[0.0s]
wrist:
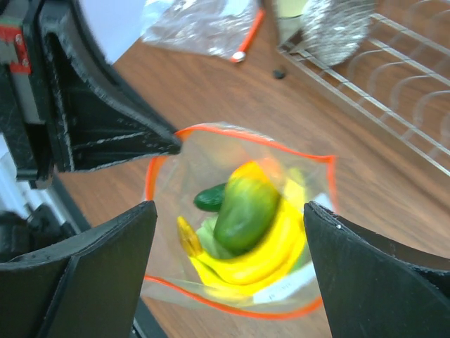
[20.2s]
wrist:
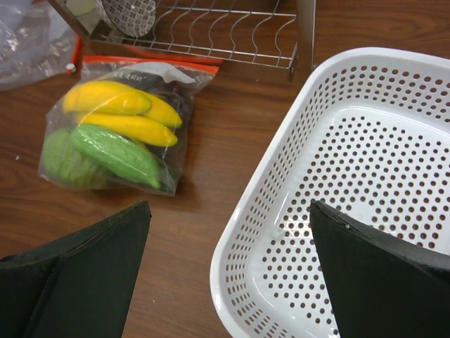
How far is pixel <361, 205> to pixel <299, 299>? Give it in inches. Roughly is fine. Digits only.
5
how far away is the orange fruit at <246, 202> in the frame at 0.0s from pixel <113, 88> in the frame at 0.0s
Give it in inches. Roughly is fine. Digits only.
7
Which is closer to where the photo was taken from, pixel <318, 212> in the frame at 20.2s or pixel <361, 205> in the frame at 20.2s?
pixel <318, 212> in the frame at 20.2s
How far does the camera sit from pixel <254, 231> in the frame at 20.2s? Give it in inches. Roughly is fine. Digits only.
13
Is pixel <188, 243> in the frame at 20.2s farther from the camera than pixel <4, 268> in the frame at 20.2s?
yes
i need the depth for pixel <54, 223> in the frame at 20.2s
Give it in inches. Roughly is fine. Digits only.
18
